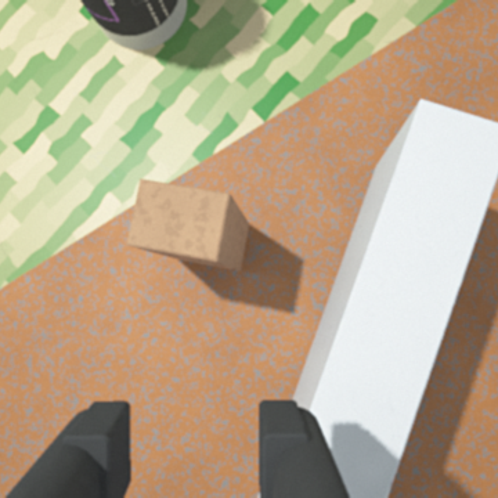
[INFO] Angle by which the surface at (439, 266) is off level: 0°
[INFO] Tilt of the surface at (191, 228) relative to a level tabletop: 0°
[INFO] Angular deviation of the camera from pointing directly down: 7°
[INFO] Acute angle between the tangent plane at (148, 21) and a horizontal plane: 90°
